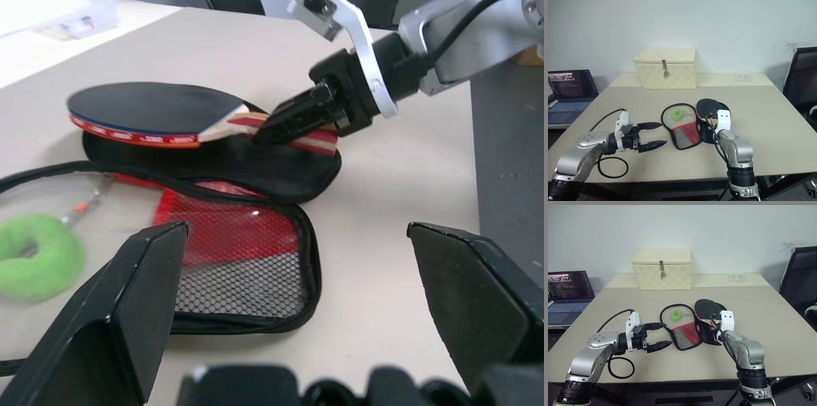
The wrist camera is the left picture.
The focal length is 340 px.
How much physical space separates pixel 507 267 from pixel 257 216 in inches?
8.00

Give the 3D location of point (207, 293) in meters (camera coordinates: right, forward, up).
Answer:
(-0.039, 0.209, -0.055)

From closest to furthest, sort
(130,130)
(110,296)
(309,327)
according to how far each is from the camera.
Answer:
(110,296) → (309,327) → (130,130)

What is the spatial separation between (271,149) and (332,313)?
0.17 m

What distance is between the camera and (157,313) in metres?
0.07

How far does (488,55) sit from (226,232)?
225 millimetres

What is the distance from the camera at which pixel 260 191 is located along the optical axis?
27.2 centimetres

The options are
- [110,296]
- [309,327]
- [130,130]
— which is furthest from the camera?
[130,130]

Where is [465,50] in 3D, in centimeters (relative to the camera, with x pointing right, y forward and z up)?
(13.9, 23.3, 11.0)

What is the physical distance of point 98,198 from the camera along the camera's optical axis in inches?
11.27

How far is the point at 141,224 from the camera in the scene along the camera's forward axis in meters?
0.27

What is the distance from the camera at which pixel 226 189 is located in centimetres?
27.3

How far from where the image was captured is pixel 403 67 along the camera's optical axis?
0.24m

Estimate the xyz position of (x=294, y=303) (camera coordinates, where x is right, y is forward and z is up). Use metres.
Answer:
(0.016, 0.211, -0.061)

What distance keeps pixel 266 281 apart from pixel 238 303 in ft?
0.09

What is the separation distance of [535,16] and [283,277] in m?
0.23

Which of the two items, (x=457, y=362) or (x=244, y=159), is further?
(x=244, y=159)

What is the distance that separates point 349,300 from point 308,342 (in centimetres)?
4.1

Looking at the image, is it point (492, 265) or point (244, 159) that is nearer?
point (492, 265)

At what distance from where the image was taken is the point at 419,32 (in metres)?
0.24

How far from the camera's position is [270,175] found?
0.29m

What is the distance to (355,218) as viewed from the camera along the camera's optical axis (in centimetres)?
27.9

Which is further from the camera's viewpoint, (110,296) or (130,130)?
(130,130)
